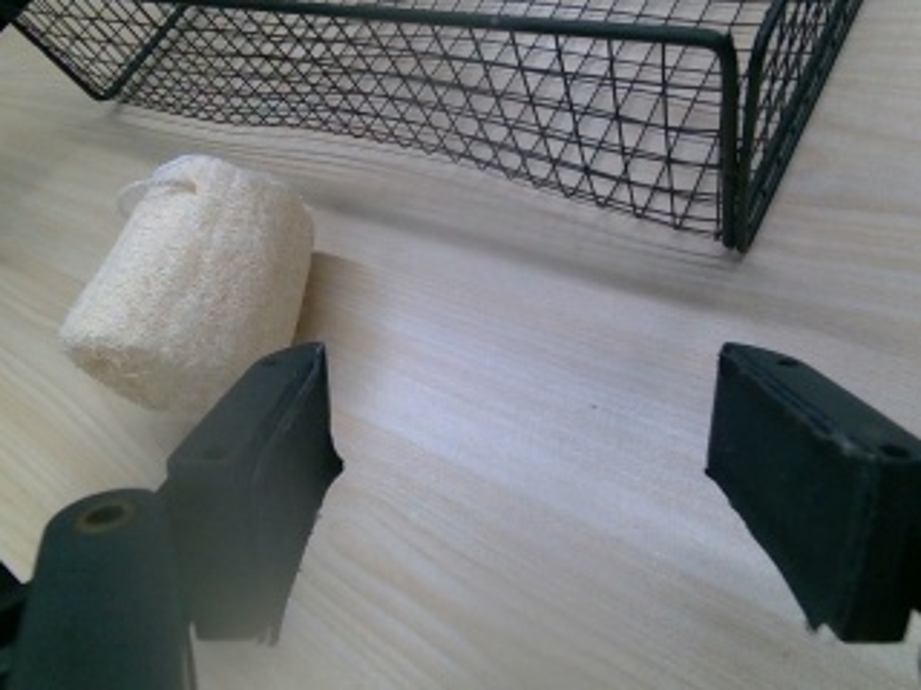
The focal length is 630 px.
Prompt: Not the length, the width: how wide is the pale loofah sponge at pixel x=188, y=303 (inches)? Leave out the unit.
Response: 2.3

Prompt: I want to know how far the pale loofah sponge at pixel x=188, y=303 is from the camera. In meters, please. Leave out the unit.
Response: 0.182

